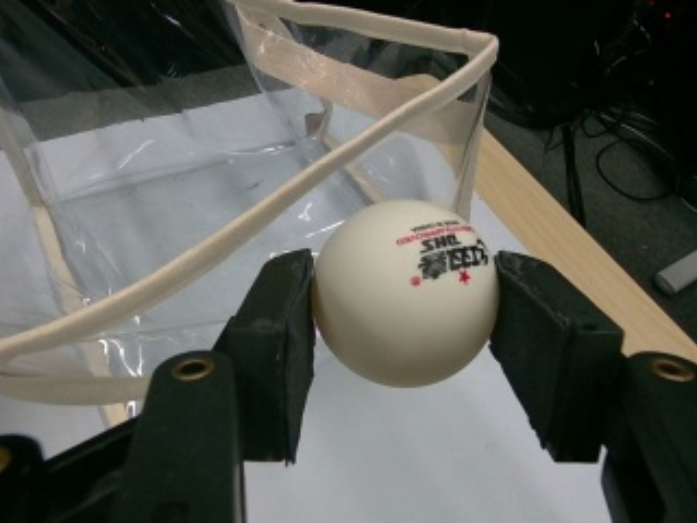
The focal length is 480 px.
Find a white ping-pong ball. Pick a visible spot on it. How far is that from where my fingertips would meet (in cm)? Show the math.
Where the fingertips would meet: pixel (402, 288), depth ≈ 11.2 cm
White ping-pong ball: pixel (406, 295), depth ≈ 8.0 cm
Forward = object depth - fingertip depth = 8.0 - 11.2 = -3.2 cm
Right of the fingertips ≈ -0.2 cm
Down from the fingertips ≈ -0.1 cm
Straight-line distance = √(forward² + right² + down²) = √((-3.2)² + (-0.2)² + (-0.1)²) = 3.2 cm
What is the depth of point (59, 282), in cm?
31.3
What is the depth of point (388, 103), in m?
0.27
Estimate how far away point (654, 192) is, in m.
1.49
